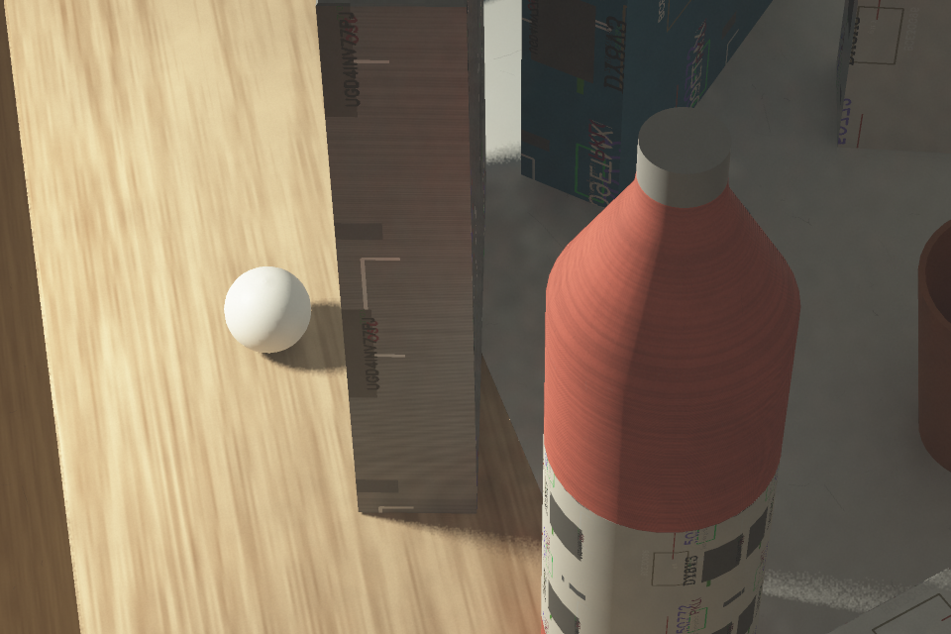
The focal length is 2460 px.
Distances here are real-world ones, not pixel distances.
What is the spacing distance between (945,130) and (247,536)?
40.0 cm

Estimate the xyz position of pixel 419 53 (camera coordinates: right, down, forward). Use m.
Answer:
(-0.020, -0.092, 0.864)

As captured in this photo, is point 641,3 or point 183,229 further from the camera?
point 183,229

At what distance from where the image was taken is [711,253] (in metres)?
0.803

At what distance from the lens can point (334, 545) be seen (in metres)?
1.067

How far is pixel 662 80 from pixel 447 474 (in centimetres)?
23.7

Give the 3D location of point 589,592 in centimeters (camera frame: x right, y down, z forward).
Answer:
(4.3, 10.4, 92.5)

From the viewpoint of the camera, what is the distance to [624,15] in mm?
1090

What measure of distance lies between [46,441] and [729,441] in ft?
4.432

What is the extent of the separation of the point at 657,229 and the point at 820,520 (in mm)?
309

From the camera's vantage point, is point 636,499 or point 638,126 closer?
point 636,499

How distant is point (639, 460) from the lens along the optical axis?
0.849 m

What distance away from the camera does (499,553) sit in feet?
3.487

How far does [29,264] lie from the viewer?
2.246 meters

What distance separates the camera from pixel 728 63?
1.255 m

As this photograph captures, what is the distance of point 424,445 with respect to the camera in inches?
40.87

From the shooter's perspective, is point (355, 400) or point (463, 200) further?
point (355, 400)
